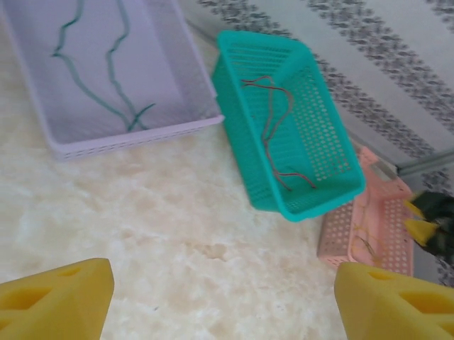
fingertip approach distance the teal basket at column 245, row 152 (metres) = 0.39
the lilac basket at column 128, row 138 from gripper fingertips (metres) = 0.30
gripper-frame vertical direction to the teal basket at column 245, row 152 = down
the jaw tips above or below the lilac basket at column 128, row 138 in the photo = below
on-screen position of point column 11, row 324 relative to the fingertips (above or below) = below
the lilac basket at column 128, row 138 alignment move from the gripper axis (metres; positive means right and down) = [-0.12, 0.05]
